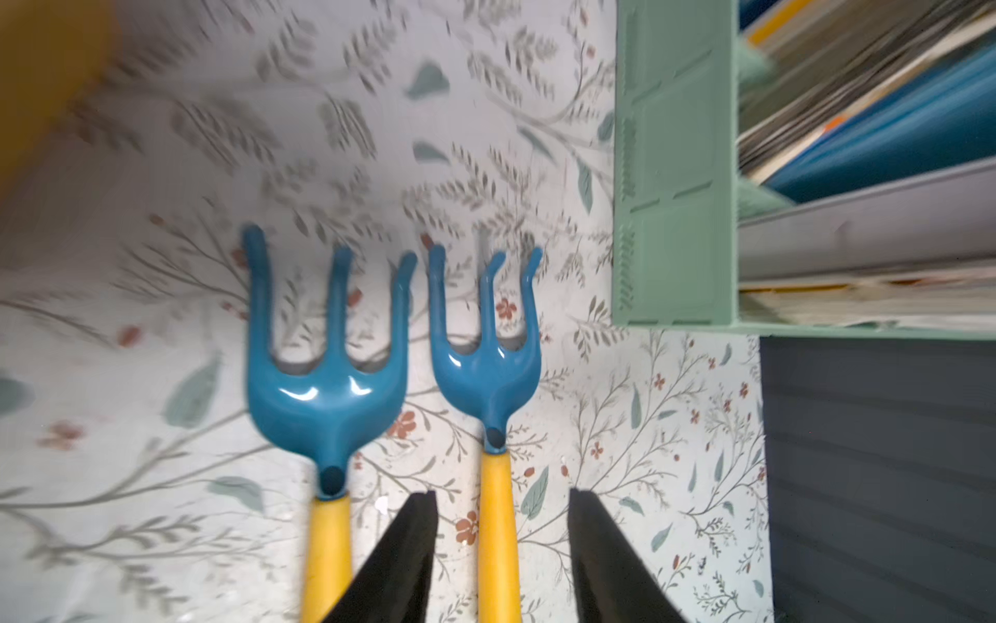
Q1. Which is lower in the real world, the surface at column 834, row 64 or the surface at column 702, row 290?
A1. the surface at column 702, row 290

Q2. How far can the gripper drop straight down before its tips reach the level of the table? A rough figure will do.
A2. 111 mm

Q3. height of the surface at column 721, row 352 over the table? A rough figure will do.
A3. 0 mm

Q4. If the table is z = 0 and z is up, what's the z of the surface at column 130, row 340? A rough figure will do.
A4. 0 mm

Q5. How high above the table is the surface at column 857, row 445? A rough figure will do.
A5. 64 mm

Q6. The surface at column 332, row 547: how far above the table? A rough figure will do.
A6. 16 mm

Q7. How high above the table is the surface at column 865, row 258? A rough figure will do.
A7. 124 mm

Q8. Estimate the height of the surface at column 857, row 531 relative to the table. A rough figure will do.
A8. 62 mm

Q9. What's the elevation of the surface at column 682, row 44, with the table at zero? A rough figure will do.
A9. 57 mm

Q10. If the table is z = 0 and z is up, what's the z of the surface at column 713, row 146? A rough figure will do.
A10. 77 mm

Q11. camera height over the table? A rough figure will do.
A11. 195 mm

